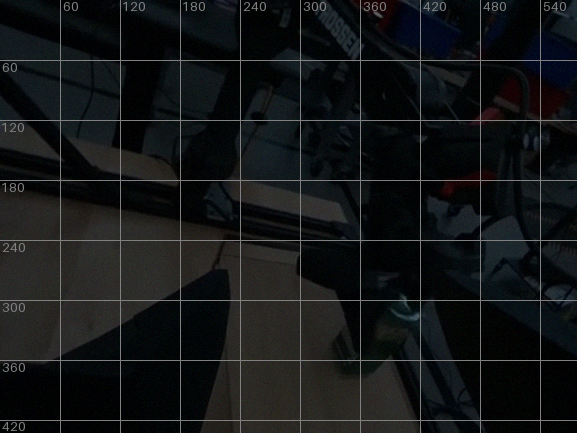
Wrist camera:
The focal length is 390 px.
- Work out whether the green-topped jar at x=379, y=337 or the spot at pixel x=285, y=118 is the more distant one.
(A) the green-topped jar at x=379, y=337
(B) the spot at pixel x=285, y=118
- B
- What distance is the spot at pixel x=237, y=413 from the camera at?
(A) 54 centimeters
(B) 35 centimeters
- B
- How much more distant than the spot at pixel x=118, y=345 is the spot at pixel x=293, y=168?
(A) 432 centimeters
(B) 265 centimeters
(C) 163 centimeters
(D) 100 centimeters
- B
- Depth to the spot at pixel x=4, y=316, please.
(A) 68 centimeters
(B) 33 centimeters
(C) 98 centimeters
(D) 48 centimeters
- D
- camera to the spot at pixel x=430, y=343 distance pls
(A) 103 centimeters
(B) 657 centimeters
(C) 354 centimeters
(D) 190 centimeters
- D
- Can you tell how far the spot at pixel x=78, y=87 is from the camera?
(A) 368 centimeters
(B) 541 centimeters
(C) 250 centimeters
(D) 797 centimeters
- C
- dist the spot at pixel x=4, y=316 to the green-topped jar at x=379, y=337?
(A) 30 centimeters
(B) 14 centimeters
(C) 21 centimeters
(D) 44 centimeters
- D
